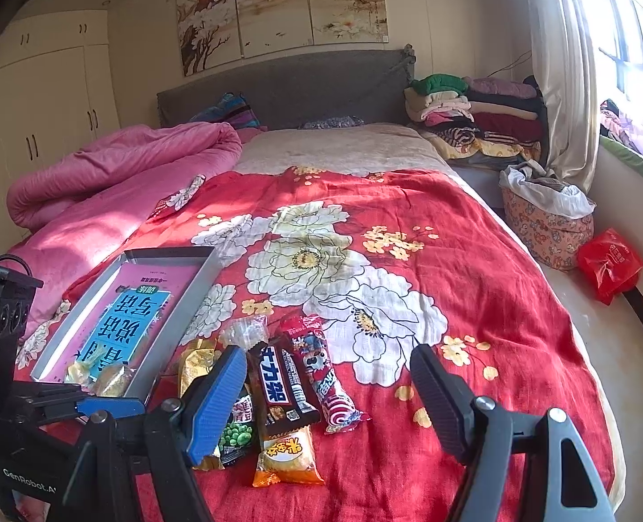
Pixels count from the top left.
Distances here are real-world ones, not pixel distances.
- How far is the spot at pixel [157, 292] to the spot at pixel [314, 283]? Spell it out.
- twenty-four centimetres
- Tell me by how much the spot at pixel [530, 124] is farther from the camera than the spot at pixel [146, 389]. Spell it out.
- ninety-one centimetres
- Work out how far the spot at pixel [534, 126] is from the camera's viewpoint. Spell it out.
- one hundred eleven centimetres
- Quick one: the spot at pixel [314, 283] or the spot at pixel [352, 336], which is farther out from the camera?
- the spot at pixel [314, 283]
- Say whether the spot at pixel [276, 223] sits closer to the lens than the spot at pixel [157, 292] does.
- no
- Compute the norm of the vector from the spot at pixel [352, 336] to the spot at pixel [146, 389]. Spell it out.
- twenty-two centimetres
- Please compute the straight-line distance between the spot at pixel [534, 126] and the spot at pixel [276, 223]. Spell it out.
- one hundred sixty-seven centimetres
